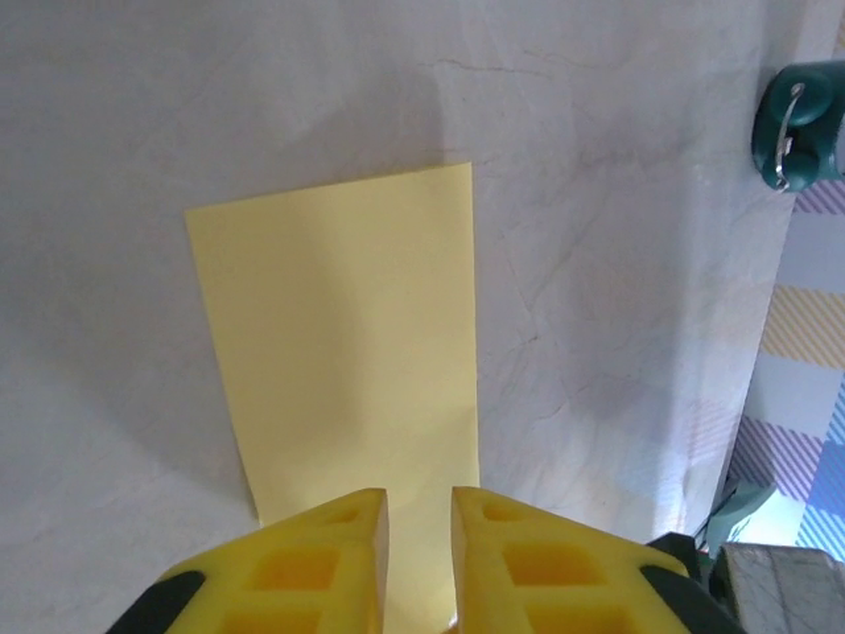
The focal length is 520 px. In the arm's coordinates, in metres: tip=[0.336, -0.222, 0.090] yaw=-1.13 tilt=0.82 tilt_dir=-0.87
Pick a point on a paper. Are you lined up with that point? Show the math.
Paper: pixel (343, 357)
Spot straight below the gripper: (234, 403)
Offset right in the image ≈ 0.036 m
Offset up in the image ≈ 0.004 m
Image right, in the arm's axes = (cos(yaw), sin(yaw)) = (cos(-1.13), sin(-1.13)) = (0.427, -0.904)
Image up, in the arm's axes = (-sin(yaw), cos(yaw)) = (0.904, 0.427)
Move = offset right × image right + offset up × image up = 0.036 × (0.427, -0.904) + 0.004 × (0.904, 0.427) = (0.019, -0.031) m
Goal = tip + move = (0.336, -0.222) + (0.019, -0.031) = (0.355, -0.253) m
Distance to move = √(0.019² + (-0.031)²) = 0.036 m
Lined up (within 0.02 m)? 0.036 ≥ 0.02, so no
